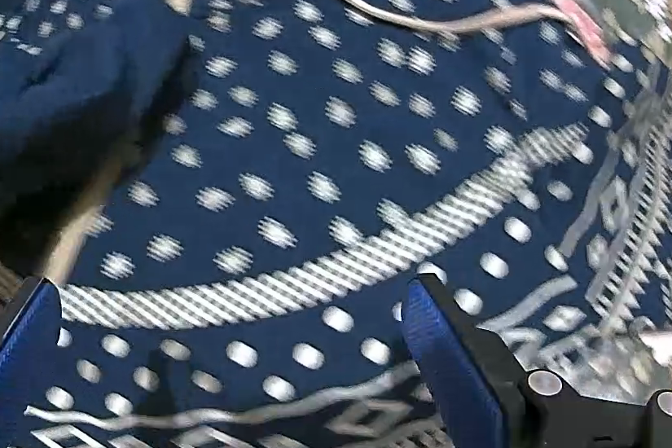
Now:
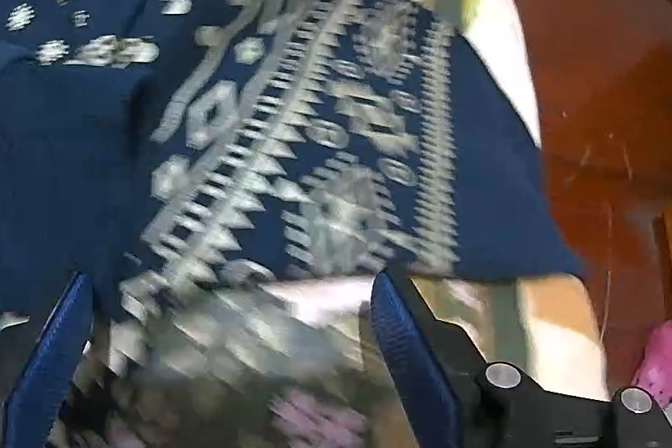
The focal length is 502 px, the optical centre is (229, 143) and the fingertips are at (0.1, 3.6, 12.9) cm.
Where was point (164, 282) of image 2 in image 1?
[598, 332]
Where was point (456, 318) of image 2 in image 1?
out of view
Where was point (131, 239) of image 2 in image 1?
[580, 298]
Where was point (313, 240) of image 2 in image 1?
out of view
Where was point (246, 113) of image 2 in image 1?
[634, 206]
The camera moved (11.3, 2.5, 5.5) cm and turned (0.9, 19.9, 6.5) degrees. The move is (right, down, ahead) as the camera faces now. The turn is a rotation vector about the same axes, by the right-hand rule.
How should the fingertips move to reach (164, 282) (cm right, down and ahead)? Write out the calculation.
In image 1: (598, 332)
Lens distortion: too large to triangulate
Depth ≈ 13.5 cm
Right of the camera = (x - centre x) · depth / focal length = (164 - 229) · 13.5 / 502 = -1.7 cm
Down from the camera = (y - centre y) · depth / focal length = (282 - 143) · 13.5 / 502 = 3.7 cm
From the fingertips = (right, down, depth) - fingertips = (-1.7, 3.7, 13.5) - (0.1, 3.6, 12.9) = (-1.8, 0.1, 0.6) cm
Would closing now pinch that exact spot? maybe
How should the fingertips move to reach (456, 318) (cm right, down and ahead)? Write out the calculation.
In image 1: out of view, so can't triangulate
Depth ≈ 14.6 cm
Right of the camera ≈ 7.5 cm
Down from the camera ≈ 5.7 cm
From the fingertips = (right, down, depth) - fingertips = (7.5, 5.7, 14.6) - (0.1, 3.6, 12.9) = (7.4, 2.1, 1.7) cm
Would closing now pinch that exact spot? no
